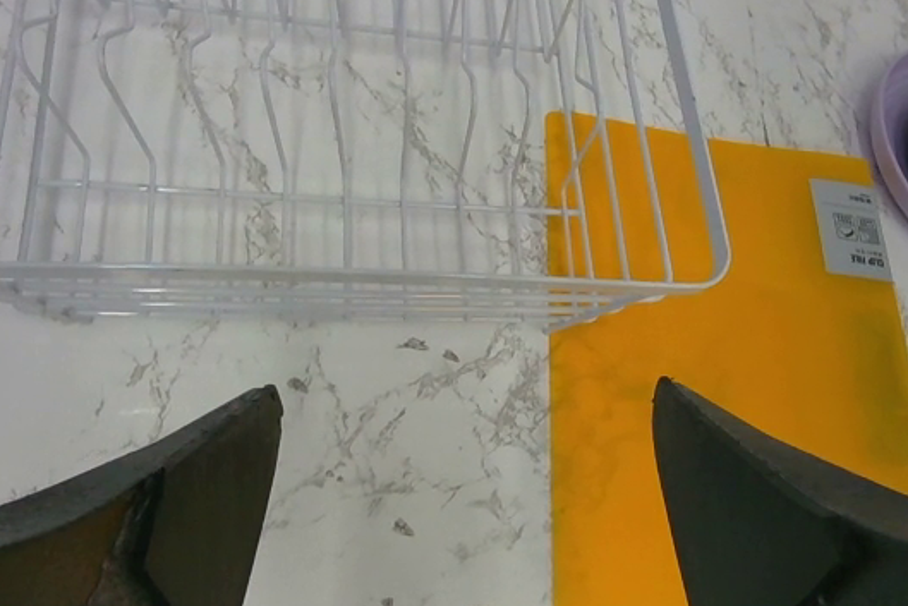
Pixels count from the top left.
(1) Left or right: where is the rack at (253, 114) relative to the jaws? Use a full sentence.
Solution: To grasp the rack, the jaws have to slide left.
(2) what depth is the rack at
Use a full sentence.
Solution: Relative to the camera, the rack sits at a depth of 36.8 centimetres.
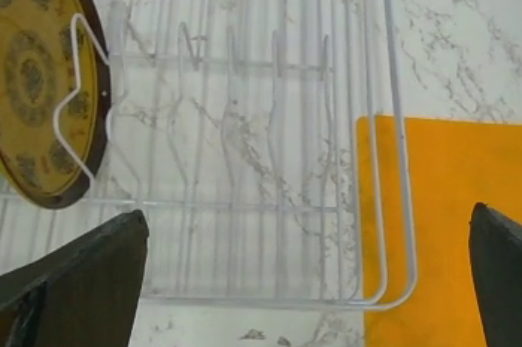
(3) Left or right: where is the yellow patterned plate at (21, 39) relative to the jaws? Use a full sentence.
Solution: To grasp the yellow patterned plate, the jaws have to slide left.
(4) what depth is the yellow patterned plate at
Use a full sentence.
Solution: Relative to the camera, the yellow patterned plate sits at a depth of 32.6 centimetres.
